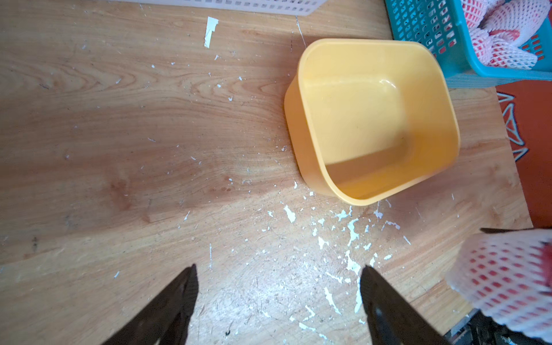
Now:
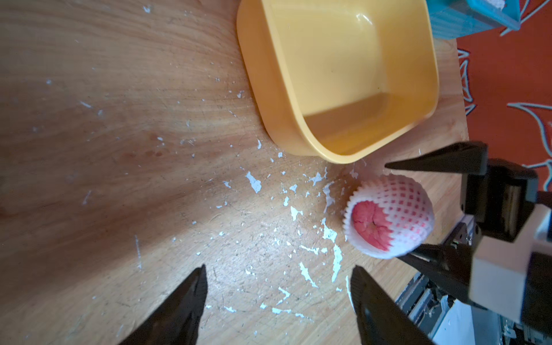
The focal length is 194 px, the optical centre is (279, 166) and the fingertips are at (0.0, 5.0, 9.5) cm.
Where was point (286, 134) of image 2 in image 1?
[315, 178]
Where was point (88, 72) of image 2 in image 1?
[196, 139]
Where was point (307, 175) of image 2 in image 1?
[333, 211]
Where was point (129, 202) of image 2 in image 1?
[209, 220]
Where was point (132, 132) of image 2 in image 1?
[215, 175]
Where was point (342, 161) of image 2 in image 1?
[358, 204]
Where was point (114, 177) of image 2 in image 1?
[202, 203]
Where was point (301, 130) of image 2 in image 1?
[324, 177]
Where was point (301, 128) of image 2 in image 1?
[324, 176]
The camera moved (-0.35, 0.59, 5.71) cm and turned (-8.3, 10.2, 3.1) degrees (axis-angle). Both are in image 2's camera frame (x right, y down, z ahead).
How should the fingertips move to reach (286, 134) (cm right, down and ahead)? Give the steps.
Same point in image 1: (315, 178)
Lens distortion: small, but non-square pixels can throw off triangulation
Estimated depth ≈ 14.3 cm
Right of the camera = (x - centre x) * depth / focal length = (286 - 279) * 14.3 / 194 = 0.5 cm
Down from the camera = (y - centre y) * depth / focal length = (134 - 166) * 14.3 / 194 = -2.4 cm
Offset = (right, down, depth) - fingertips = (0.5, -2.4, 14.3) - (0.0, 5.0, 9.5) = (0.5, -7.4, 4.8) cm
Between the fingers? no
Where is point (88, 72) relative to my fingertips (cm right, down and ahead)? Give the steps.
Same point in image 1: (196, 139)
Lens distortion: small
Corrected for the turn = (196, 139) rotated by (8.3, -10.2, -3.1) degrees = (145, 111)
Disparity in x = 145 - 88 = 57 px
Pixels from centre = 145 - 279 = -134 px
Depth = (focal length * move right - pixels from centre * move ahead) / disparity = (194 * (-0.35) - (-134) * 5.71) / 57 = (-67.9 - (-765.14)) / 57 = 697.24 / 57 = 12.2 cm
Right of the camera ≈ -12.1 cm
Down from the camera ≈ -5.6 cm
Offset = (right, down, depth) - fingertips = (-12.1, -5.6, 12.2) - (0.0, 5.0, 9.5) = (-12.1, -10.6, 2.7) cm
Between the fingers? no
